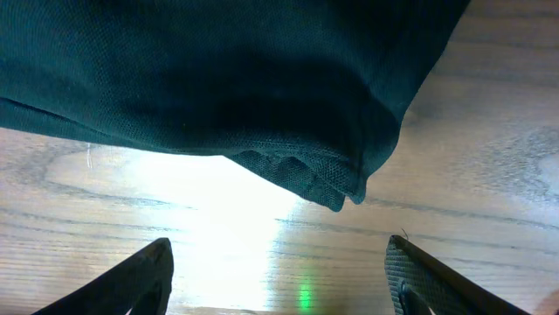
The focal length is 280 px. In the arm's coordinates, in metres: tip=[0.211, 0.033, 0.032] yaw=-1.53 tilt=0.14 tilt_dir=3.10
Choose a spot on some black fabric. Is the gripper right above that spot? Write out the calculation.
Black fabric: pixel (272, 83)
Where the gripper would land: (277, 193)
Gap right in the picture ≈ -0.002 m
Gap up in the picture ≈ 0.047 m
Picture right, in the arm's axes = (cos(yaw), sin(yaw)) = (cos(-1.53), sin(-1.53)) = (0.041, -0.999)
Picture up, in the arm's axes = (-sin(yaw), cos(yaw)) = (0.999, 0.041)
Move = gap right · picture right + gap up · picture up = -0.002 · (0.041, -0.999) + 0.047 · (0.999, 0.041) = (0.047, 0.004) m
Target = tip + move = (0.211, 0.033) + (0.047, 0.004) = (0.258, 0.037) m
Distance to move = √(0.047² + 0.004²) = 0.047 m
Lined up (within 0.02 m)? 0.047 ≥ 0.02, so no
